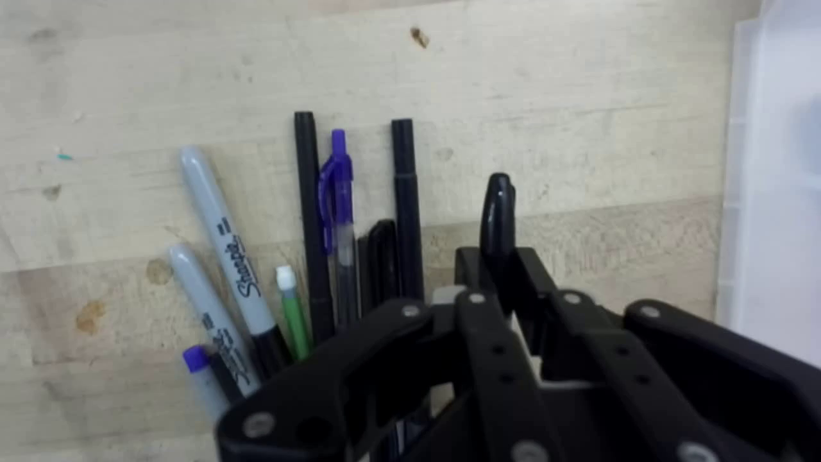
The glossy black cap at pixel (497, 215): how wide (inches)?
0.4 inches.
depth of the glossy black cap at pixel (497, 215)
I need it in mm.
155 millimetres.
